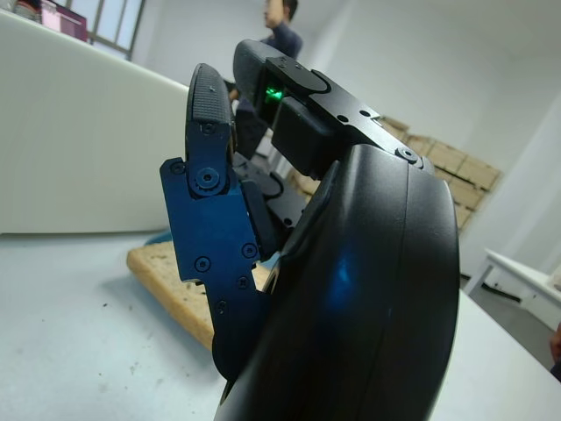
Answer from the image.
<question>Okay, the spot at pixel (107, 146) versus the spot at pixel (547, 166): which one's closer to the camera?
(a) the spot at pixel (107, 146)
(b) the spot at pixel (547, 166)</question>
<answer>a</answer>
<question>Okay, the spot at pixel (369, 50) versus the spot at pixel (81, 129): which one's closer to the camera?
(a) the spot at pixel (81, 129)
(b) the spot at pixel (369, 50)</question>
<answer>a</answer>
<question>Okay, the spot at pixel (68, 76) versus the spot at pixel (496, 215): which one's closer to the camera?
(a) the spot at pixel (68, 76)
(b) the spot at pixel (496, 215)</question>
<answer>a</answer>
